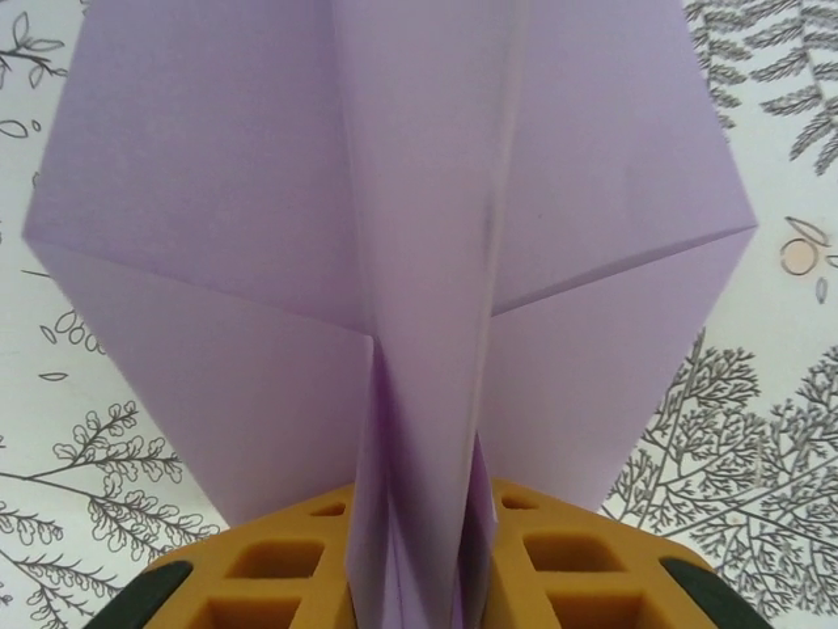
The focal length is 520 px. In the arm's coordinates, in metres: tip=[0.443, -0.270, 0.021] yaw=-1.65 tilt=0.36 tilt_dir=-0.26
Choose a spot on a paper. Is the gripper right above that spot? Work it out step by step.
Paper: at (297, 193)
Going straight down, the gripper lands at: (423, 506)
Error right in the picture ≈ -0.020 m
Error up in the picture ≈ 0.056 m
Picture right, in the arm's axes = (cos(yaw), sin(yaw)) = (cos(-1.65), sin(-1.65)) = (-0.079, -0.997)
Picture up, in the arm's axes = (-sin(yaw), cos(yaw)) = (0.997, -0.079)
Move = error right × picture right + error up × picture up = -0.020 × (-0.079, -0.997) + 0.056 × (0.997, -0.079) = (0.057, 0.016) m
Target = tip + move = (0.443, -0.270) + (0.057, 0.016) = (0.500, -0.254) m
Distance to move = √(0.057² + 0.016²) = 0.059 m
Lined up (within 0.02 m)? 0.059 ≥ 0.02, so no
